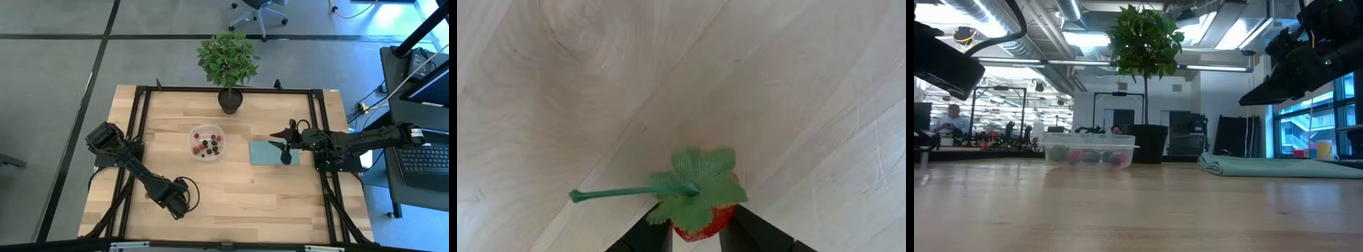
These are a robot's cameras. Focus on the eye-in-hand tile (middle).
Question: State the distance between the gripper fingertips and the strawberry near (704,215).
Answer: 15 mm

